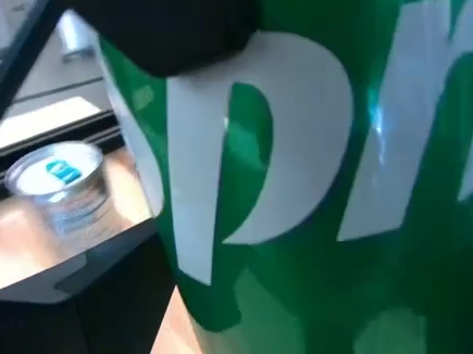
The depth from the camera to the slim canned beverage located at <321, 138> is 50 millimetres.
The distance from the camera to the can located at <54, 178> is 210 millimetres.
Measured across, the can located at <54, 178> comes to 59 millimetres.
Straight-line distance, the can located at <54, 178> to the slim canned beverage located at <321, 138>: 213 millimetres.
